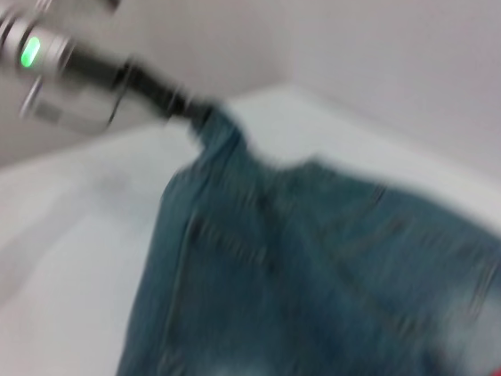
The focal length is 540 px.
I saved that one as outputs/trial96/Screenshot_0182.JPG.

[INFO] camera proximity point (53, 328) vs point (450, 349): Point (450, 349).
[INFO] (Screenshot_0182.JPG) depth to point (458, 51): 0.56 m.
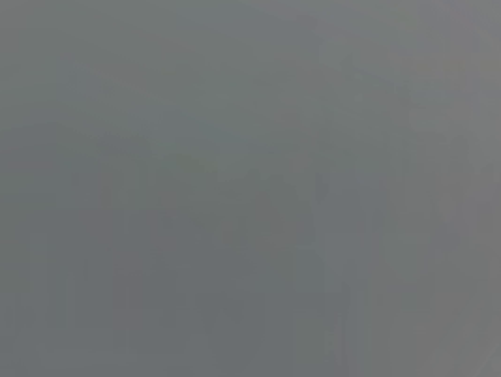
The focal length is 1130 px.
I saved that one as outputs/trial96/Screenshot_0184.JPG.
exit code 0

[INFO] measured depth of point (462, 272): 0.30 m.
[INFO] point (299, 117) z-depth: 0.29 m.
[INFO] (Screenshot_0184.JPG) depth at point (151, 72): 0.30 m.
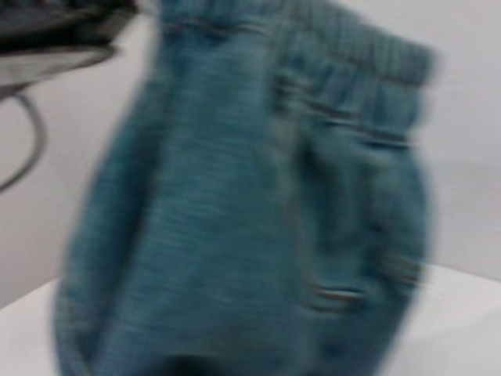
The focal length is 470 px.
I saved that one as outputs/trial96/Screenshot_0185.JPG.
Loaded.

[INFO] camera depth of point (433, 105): 0.33 m.
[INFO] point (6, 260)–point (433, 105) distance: 0.69 m.
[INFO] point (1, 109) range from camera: 0.73 m.
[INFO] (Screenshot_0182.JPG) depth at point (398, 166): 0.63 m.
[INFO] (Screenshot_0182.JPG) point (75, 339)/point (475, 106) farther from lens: Point (475, 106).
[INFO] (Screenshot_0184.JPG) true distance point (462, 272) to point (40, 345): 0.14 m.
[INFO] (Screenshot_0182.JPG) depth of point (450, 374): 0.37 m.
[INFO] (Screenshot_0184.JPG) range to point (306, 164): 0.30 m.
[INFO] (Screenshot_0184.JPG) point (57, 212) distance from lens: 0.33 m.
